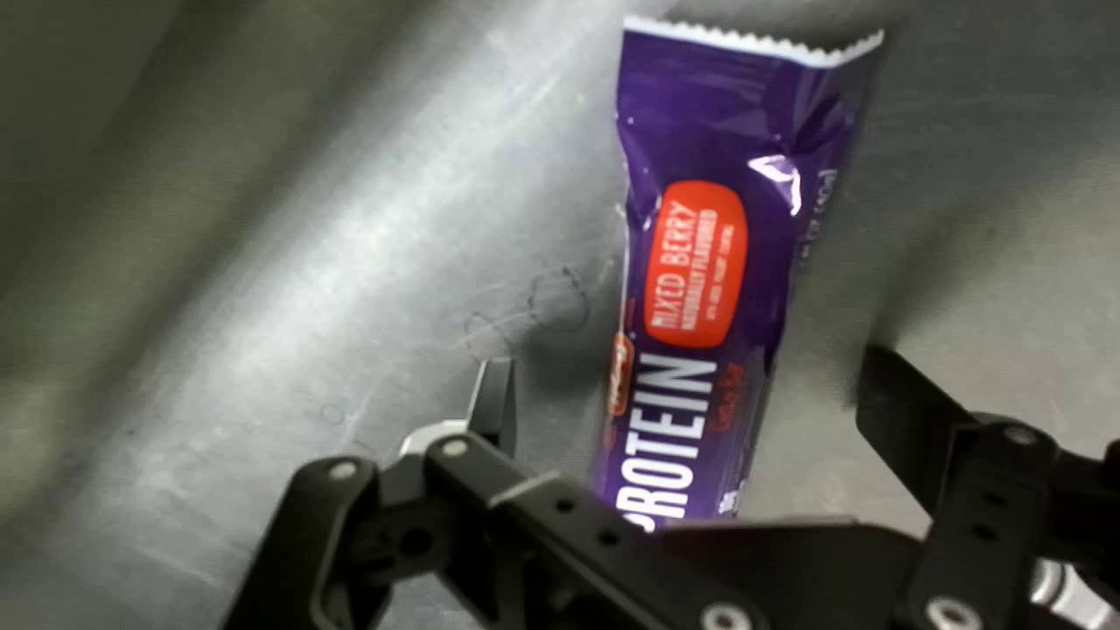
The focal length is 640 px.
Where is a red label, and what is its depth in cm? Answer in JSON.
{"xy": [697, 256], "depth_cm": 13.2}
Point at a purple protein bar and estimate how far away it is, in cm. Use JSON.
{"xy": [737, 101], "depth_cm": 11.9}
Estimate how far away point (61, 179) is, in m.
0.13
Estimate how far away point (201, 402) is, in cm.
18.8
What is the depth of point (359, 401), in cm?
18.3
